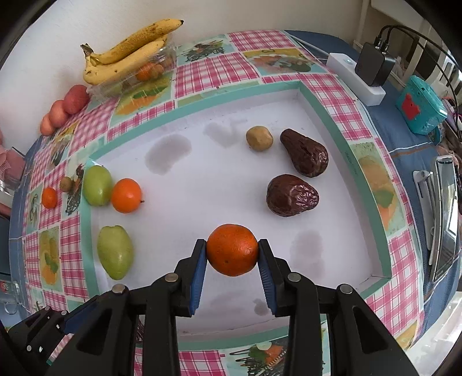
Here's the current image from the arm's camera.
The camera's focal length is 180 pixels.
What distance separates the small kiwi from the camera?
I'd say 0.156 metres.
Compare the orange with the power strip: which one is closer to the camera?
I'd say the orange.
How wide does the orange measure?
Around 0.034 metres across.
